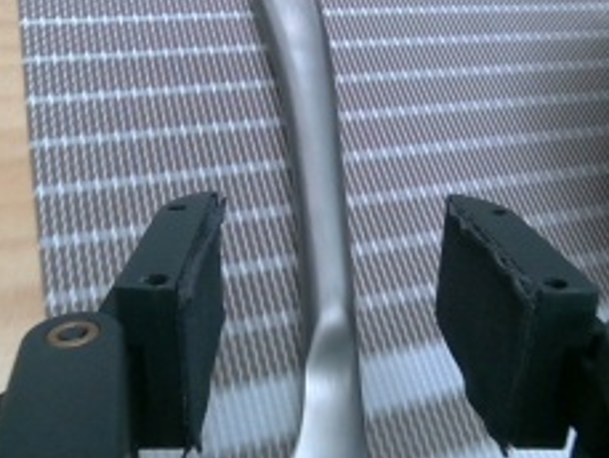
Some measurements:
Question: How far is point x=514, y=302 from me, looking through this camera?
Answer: 7.6 centimeters

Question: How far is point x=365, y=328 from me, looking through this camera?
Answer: 12.4 centimeters

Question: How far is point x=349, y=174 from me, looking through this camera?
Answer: 14.4 centimeters

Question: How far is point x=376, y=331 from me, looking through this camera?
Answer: 12.5 centimeters

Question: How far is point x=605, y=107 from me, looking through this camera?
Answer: 17.6 centimeters

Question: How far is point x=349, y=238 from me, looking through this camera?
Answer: 13.3 centimeters

